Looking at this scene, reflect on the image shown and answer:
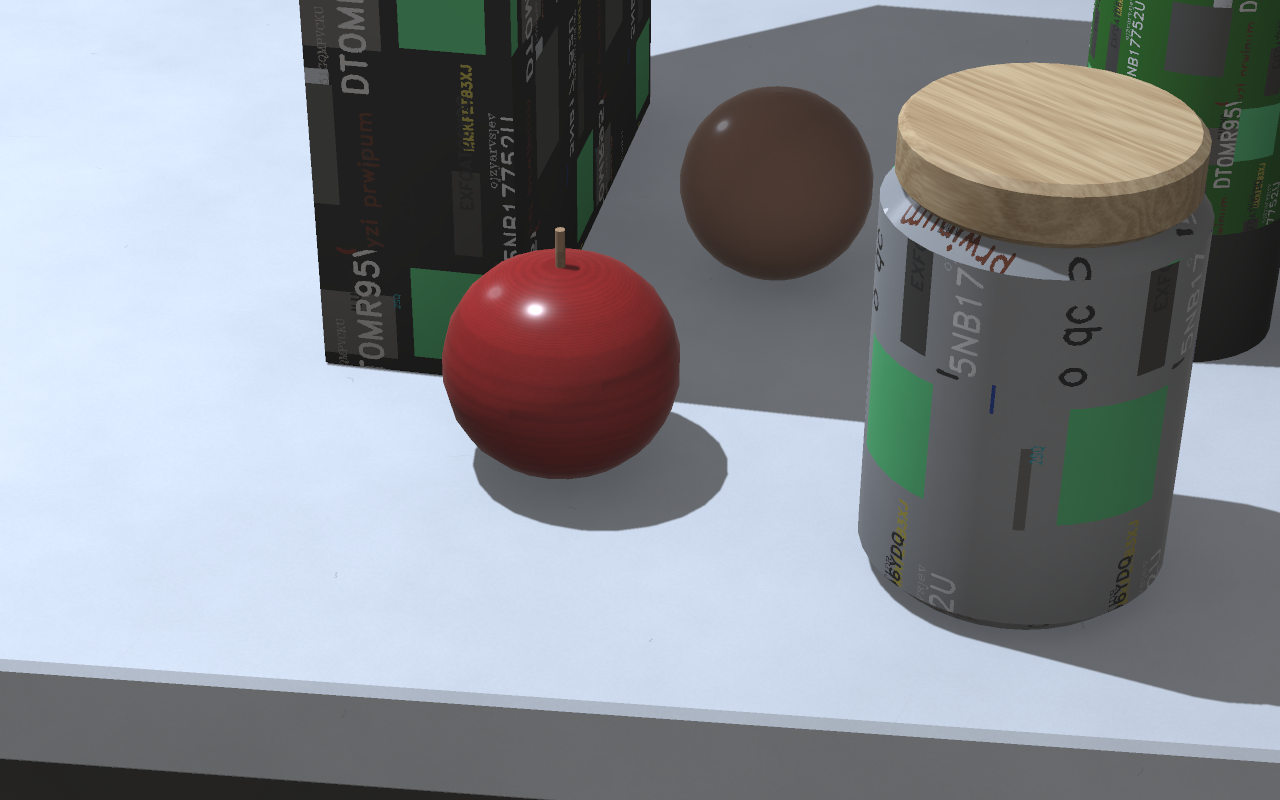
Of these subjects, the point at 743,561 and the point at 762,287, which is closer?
the point at 743,561

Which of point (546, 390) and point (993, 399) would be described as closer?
point (993, 399)

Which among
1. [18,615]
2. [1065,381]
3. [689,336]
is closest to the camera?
[1065,381]

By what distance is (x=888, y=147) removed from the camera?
2.531ft

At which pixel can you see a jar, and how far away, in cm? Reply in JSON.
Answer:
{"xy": [1032, 341], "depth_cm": 49.8}

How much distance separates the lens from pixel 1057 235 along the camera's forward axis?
487 mm

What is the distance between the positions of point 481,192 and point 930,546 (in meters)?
0.159

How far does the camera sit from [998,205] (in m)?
0.488

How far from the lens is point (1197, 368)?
0.648 metres

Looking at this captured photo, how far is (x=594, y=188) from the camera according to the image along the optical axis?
716 millimetres

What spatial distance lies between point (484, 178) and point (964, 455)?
161 millimetres

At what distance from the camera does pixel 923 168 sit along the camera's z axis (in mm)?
499

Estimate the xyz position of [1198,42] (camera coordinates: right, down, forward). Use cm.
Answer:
(14.5, -9.3, 60.3)

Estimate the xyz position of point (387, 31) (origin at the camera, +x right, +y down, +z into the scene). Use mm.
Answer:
(-64, -94, 591)

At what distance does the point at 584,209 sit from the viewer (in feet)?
2.308

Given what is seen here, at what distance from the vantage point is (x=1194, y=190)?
0.498 meters

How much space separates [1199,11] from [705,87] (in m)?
0.246

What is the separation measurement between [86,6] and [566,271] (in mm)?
371
